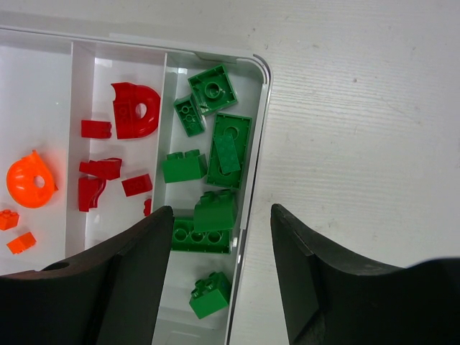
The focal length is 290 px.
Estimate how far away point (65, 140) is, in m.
0.28
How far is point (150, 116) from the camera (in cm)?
25.1
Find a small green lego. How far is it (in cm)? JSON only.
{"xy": [185, 106], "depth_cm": 24.4}
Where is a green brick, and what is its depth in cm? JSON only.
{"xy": [237, 126], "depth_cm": 24.5}
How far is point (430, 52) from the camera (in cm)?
24.4
